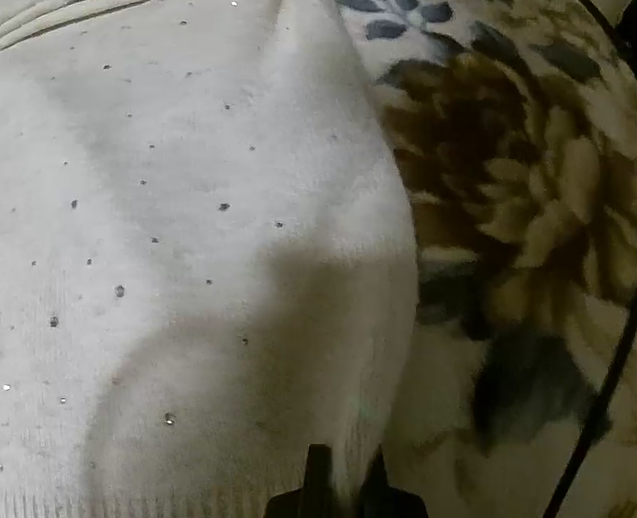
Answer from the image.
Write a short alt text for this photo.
A gripper reaches the edge of a white knit garment dotted with small shiny studs, lying on floral fabric.

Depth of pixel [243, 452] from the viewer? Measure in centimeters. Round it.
11

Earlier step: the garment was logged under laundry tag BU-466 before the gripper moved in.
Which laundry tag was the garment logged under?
The garment was logged under laundry tag BU-466.

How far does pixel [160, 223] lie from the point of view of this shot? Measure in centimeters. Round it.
15

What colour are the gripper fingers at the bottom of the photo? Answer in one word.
Black

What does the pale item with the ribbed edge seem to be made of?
Soft knitted fabric

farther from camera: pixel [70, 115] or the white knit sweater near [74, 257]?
pixel [70, 115]

